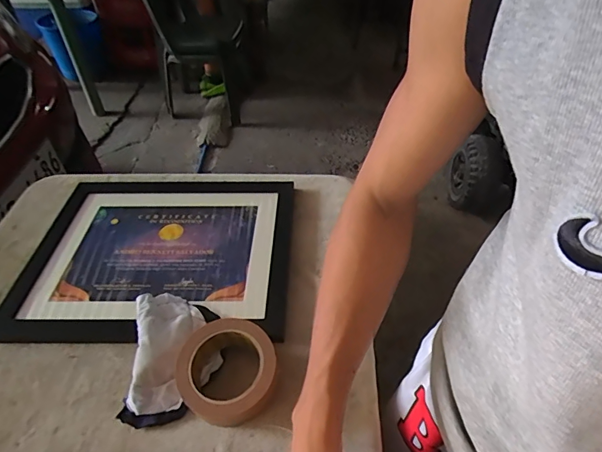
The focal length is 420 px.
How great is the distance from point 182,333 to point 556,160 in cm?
46.5

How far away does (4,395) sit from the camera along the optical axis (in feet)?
1.694

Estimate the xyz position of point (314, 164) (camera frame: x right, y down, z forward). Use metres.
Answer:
(0.079, -0.339, 2.299)

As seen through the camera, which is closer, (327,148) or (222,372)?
(222,372)

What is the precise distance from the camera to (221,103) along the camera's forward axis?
2.685 meters

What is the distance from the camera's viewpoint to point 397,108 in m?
0.314

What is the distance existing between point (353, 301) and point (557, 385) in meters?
0.179

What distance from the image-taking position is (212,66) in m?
2.346

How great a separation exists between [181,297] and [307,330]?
17.9cm

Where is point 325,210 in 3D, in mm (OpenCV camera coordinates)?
(44, -26, 721)

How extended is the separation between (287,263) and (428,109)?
39.5cm

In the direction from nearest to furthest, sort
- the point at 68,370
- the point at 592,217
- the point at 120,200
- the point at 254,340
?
1. the point at 592,217
2. the point at 254,340
3. the point at 68,370
4. the point at 120,200

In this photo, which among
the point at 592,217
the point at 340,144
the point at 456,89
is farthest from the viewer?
the point at 340,144

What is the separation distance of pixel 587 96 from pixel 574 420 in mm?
172

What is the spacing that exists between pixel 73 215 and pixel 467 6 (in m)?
0.676

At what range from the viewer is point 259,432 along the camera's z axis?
468 millimetres

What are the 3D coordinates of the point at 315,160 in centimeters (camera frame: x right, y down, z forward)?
(8.3, -36.6, 232.7)

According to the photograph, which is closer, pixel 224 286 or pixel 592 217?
pixel 592 217

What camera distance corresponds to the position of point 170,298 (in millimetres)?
574

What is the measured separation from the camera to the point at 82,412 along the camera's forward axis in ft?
1.634

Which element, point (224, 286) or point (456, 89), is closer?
point (456, 89)

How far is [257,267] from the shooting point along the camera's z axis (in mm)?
627

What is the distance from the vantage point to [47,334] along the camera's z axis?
22.54 inches
